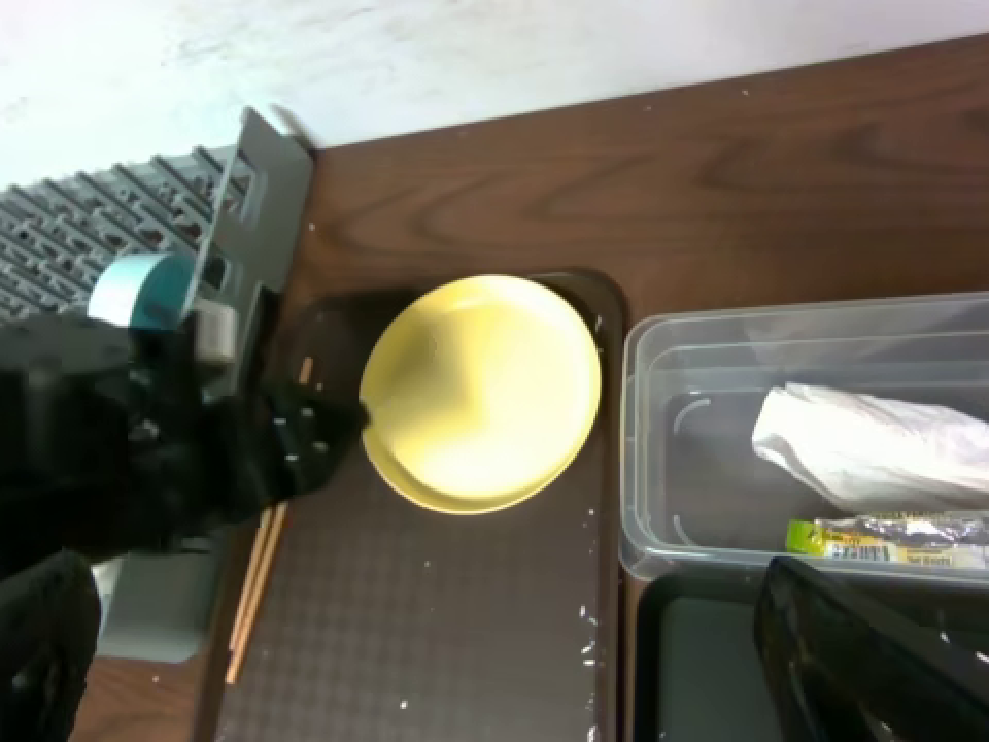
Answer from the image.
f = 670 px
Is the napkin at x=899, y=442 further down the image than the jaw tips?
No.

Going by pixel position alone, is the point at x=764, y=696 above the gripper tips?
No.

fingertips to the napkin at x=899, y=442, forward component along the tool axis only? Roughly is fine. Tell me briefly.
Estimated 249 mm.

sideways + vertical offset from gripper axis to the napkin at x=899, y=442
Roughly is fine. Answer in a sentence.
You'd move 266 mm right and 119 mm down.

